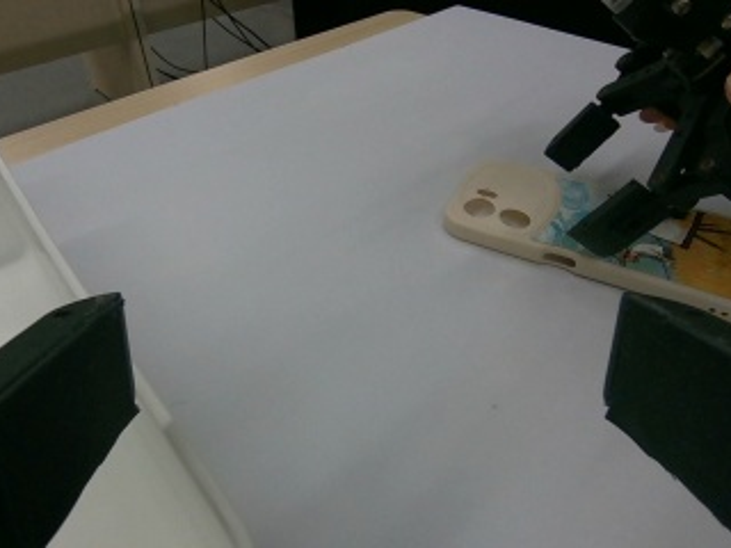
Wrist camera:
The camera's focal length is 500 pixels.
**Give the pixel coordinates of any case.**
505,215

